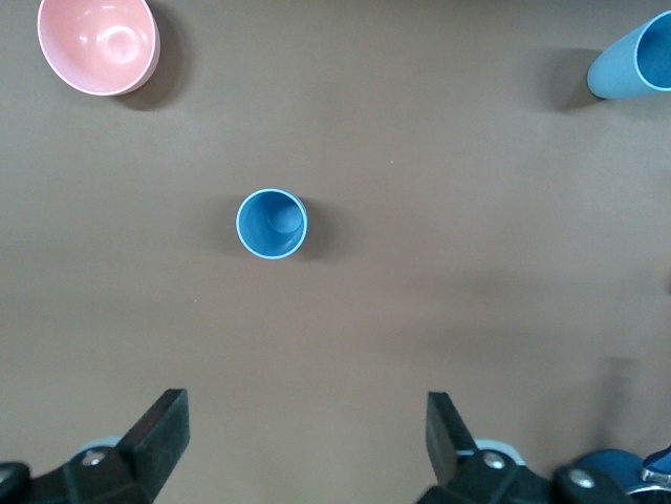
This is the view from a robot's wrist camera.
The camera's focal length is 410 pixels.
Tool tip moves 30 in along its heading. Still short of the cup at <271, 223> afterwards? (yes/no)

no

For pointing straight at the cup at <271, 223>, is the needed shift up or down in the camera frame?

up

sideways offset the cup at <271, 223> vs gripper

left: 3.0 in

